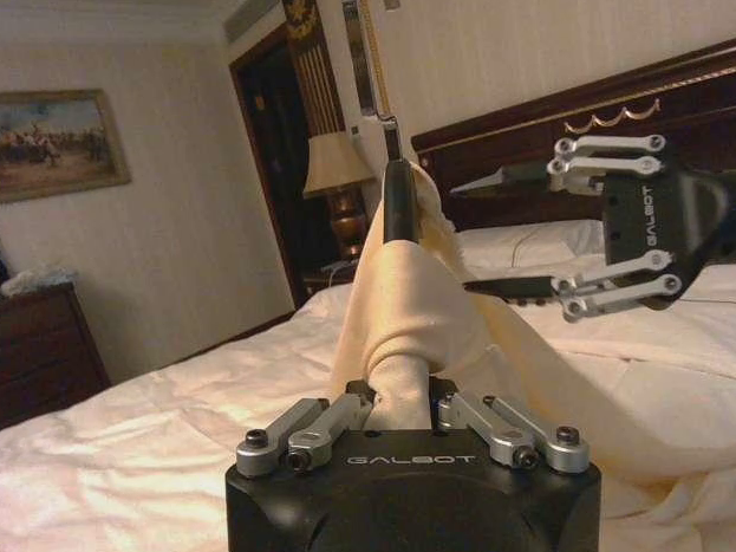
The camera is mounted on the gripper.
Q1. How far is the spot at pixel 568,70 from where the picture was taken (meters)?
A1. 1.856 meters or so.

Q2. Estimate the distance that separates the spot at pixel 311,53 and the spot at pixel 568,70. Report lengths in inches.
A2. Just about 65.1 inches.

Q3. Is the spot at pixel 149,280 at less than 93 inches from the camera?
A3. No.

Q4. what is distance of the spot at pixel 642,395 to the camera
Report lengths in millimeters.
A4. It's roughly 756 millimeters from the lens.

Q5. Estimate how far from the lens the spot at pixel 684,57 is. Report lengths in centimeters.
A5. Depth: 152.8 centimeters.

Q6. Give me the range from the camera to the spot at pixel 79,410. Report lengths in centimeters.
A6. That's 129.9 centimeters.

